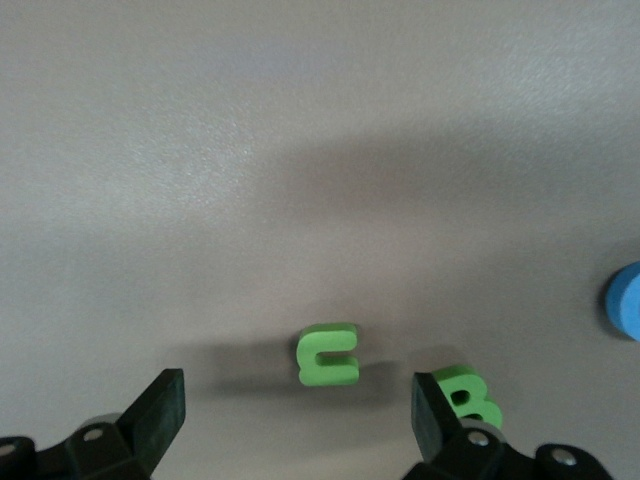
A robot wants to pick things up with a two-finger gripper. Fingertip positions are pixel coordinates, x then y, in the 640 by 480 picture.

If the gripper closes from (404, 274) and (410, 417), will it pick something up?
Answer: No

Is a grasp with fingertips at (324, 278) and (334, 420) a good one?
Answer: Yes

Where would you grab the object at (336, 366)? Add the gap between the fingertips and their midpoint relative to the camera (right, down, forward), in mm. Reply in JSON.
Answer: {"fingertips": [[270, 353], [383, 351]], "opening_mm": 46, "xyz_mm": [1, 44, 159]}

